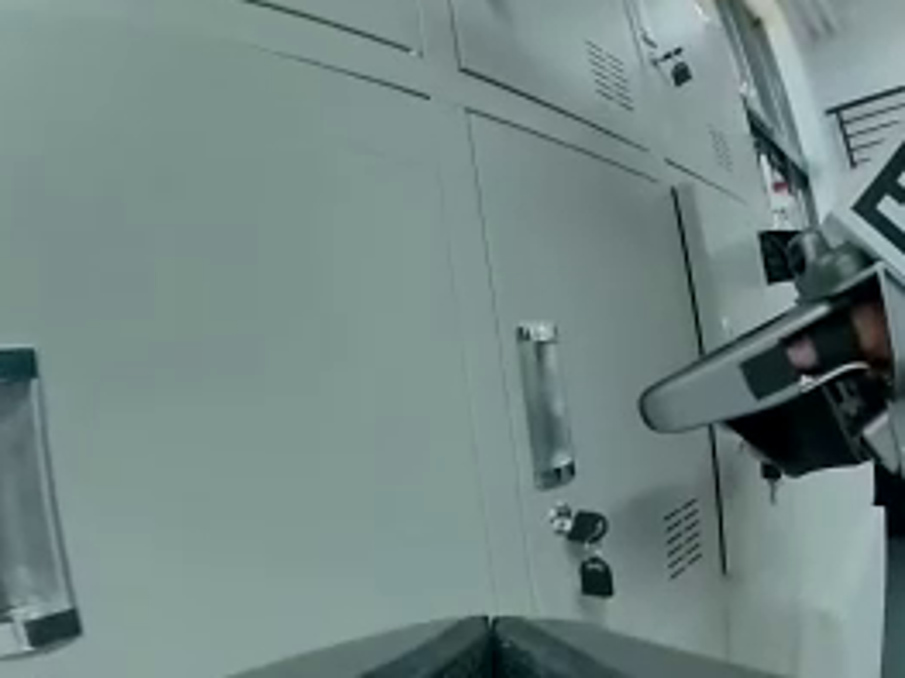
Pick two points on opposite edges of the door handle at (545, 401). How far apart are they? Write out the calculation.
True size ≈ 11.3 cm
Edge pixels: (534, 321), (557, 485)
Apparent size = √((557 − 534)² + (485 − 321)²) = 166 px
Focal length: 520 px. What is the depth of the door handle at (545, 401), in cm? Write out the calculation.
Depth = focal length × true size / apparent size = 520 × 11.3 / 166 = 35.4 cm
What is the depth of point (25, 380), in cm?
15.4
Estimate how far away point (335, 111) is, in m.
0.26
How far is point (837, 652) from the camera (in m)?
0.81
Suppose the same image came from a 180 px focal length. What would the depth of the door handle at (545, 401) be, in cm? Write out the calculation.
Depth = focal length × true size / apparent size = 180 × 11.3 / 166 = 12.3 cm
